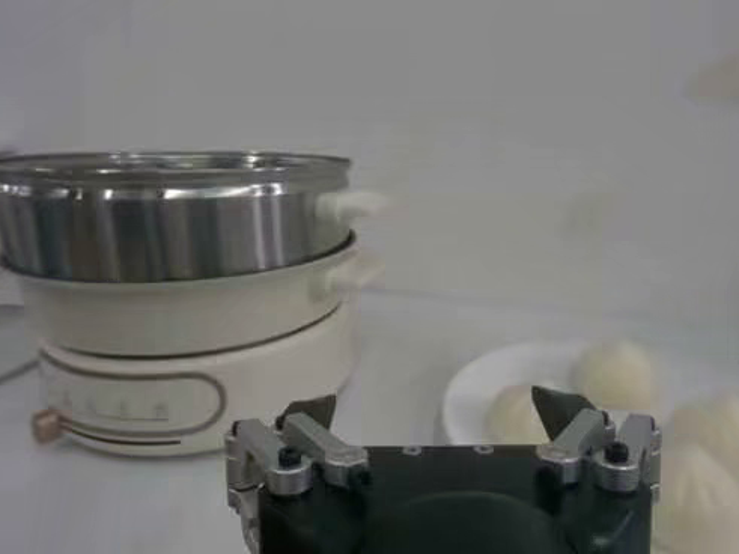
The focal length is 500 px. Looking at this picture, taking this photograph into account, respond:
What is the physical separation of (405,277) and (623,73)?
0.404 m

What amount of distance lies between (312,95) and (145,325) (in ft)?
1.688

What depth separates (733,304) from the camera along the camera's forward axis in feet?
2.052

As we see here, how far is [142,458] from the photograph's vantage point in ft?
1.291

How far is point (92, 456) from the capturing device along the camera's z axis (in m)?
0.396

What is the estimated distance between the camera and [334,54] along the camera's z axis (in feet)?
2.410

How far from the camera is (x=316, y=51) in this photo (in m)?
0.740

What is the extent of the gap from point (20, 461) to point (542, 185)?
2.069 feet

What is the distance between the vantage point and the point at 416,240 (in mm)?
738

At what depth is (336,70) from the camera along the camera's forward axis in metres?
0.739

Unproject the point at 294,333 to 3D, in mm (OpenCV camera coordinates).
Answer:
(-58, 45, 398)

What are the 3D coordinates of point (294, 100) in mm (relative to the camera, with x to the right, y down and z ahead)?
(-112, -268, 769)

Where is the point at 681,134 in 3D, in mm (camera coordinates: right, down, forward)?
(402, -184, 606)

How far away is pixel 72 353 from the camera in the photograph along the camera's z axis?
36.6 cm

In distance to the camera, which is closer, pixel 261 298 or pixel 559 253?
pixel 261 298

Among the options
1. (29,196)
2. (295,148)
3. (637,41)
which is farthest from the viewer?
(295,148)

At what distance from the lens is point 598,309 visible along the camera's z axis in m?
0.682

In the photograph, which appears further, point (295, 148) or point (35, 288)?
point (295, 148)

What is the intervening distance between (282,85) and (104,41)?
0.311 meters

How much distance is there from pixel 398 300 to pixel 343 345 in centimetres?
31.3

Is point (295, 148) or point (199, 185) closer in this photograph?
point (199, 185)

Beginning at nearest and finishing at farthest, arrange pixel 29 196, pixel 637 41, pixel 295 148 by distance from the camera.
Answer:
pixel 29 196
pixel 637 41
pixel 295 148

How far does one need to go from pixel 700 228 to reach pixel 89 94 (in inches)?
37.87
